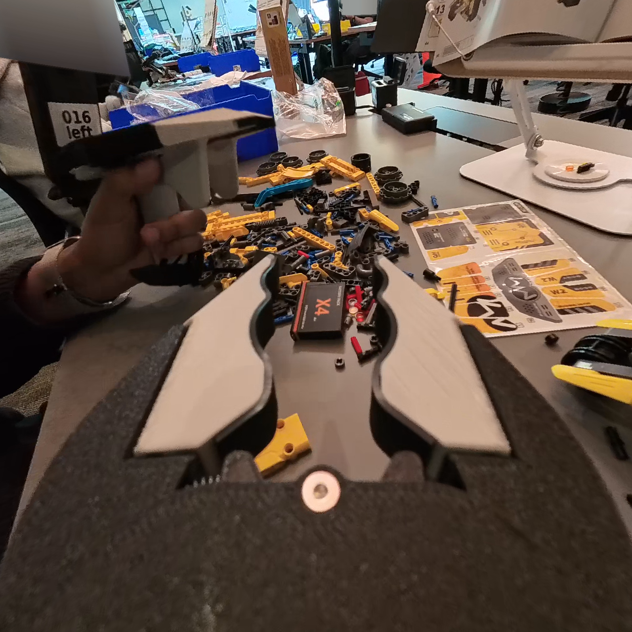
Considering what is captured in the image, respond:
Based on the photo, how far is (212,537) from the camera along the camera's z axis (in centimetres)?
5.1

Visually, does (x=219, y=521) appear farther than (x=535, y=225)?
No

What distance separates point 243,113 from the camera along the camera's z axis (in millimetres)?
201

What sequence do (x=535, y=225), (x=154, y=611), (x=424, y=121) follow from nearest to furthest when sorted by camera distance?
1. (x=154, y=611)
2. (x=535, y=225)
3. (x=424, y=121)

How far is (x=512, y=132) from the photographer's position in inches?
19.00

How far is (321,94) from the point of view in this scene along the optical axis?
0.664m

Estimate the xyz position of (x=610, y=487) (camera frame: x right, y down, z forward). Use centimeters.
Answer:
(14.4, 8.3, 15.7)

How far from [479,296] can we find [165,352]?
0.803ft

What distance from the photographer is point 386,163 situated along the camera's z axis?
478 mm

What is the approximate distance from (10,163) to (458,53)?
3.164 feet

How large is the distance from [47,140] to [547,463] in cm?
34.8

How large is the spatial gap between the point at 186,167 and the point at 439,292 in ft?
0.715

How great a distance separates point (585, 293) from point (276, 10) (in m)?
0.936

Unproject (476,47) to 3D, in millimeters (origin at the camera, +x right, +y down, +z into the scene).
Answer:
(152, -253, 273)

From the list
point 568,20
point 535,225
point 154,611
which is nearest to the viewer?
point 154,611

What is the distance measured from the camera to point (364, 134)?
1.963ft

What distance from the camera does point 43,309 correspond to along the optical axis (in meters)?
0.293

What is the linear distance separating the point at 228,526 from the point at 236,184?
0.263m

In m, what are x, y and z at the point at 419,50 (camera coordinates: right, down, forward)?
(0.121, -0.313, 0.343)

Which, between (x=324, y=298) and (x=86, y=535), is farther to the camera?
(x=324, y=298)

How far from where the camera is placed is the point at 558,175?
34.5 centimetres

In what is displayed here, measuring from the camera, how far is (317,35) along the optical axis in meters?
3.564

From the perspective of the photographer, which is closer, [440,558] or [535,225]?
[440,558]
